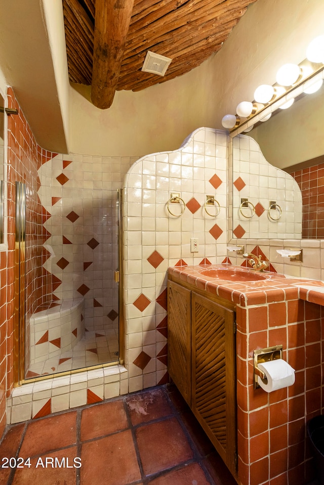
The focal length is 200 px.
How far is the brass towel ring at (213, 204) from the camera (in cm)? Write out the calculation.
Opposite edges: (212, 195), (212, 217)
True size ≈ 17.9 cm
Size in pixels = 217 − 195 = 22 px
Distance from the camera = focal length × true size / size in pixels = 200 × 17.9 / 22 = 162.7 cm
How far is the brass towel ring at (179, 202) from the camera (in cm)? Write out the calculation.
Opposite edges: (173, 194), (173, 217)
True size ≈ 17.7 cm
Size in pixels = 217 − 194 = 23 px
Distance from the camera = focal length × true size / size in pixels = 200 × 17.7 / 23 = 153.9 cm
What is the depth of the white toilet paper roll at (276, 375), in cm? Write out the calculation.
Opposite edges: (257, 376), (295, 376)
True size ≈ 13.5 cm
Size in pixels = 295 − 257 = 38 px
Distance from the camera = focal length × true size / size in pixels = 200 × 13.5 / 38 = 71.1 cm
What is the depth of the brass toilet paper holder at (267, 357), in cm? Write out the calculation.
Opposite edges: (258, 349), (258, 388)
True size ≈ 15.2 cm
Size in pixels = 388 − 349 = 39 px
Distance from the camera = focal length × true size / size in pixels = 200 × 15.2 / 39 = 77.9 cm
